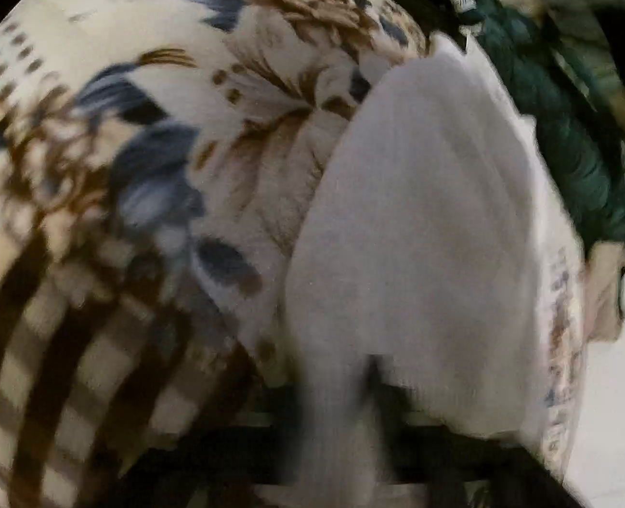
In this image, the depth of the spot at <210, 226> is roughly 10.7cm.
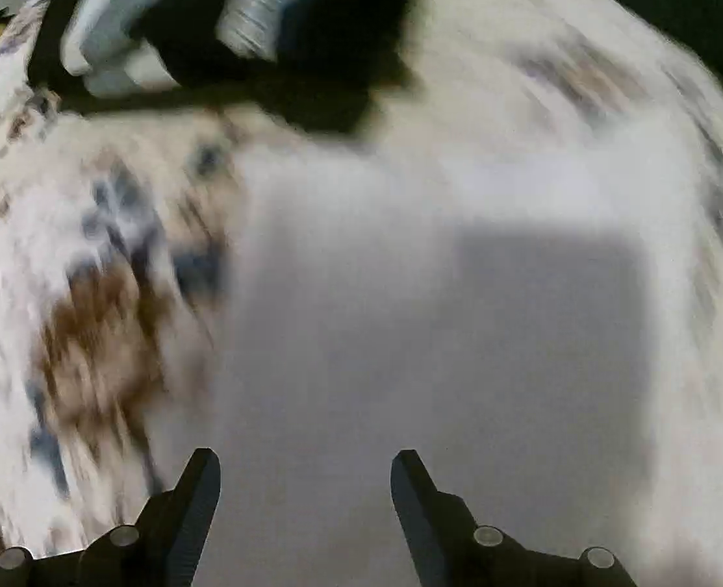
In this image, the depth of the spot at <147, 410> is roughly 23.7cm.
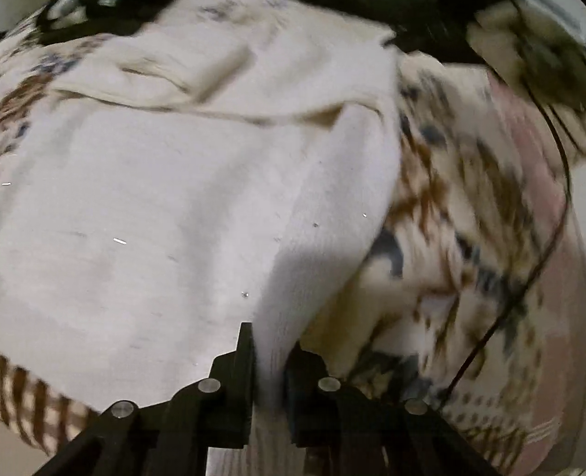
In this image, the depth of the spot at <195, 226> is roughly 18.9cm.
